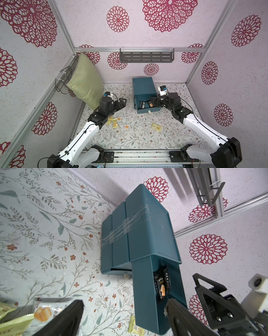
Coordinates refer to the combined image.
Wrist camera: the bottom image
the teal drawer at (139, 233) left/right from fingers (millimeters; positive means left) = -30
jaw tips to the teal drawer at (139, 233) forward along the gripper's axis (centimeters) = 16.8
